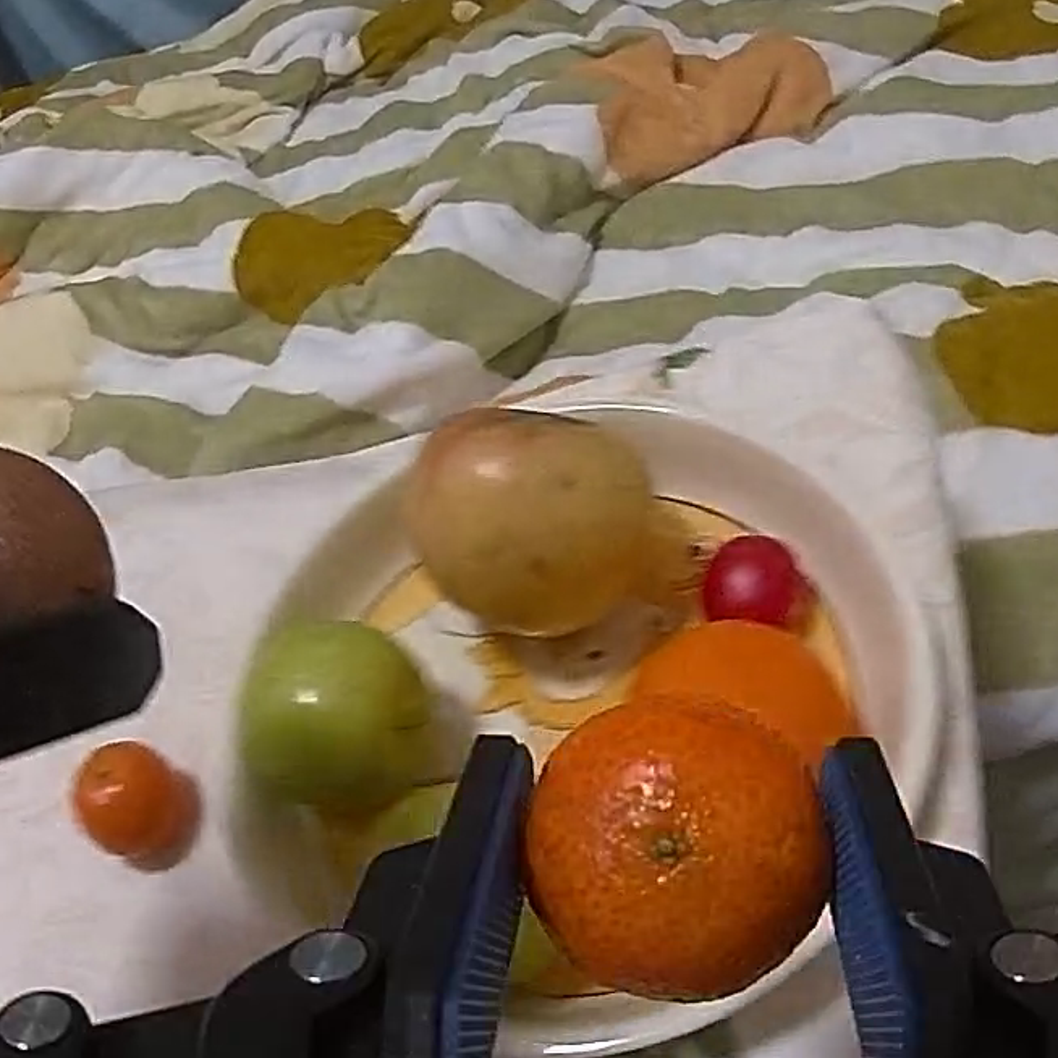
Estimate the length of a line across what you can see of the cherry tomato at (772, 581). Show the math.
Physical size ≈ 3.0 cm
Opposite edges: (704, 574), (810, 586)
Size in pixels = √((810 − 704)² + (586 − 574)²) = 107 px
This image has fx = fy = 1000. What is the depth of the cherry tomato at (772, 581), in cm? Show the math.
Depth = focal length × physical size ÷ size in pixels = 1000 × 3.0 ÷ 107 = 28.0 cm
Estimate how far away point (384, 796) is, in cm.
25.4
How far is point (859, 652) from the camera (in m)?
0.27
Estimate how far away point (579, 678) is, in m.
0.29
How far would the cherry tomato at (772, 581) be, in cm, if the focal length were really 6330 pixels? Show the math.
Depth = focal length × physical size ÷ size in pixels = 6330 × 3.0 ÷ 107 = 177.5 cm
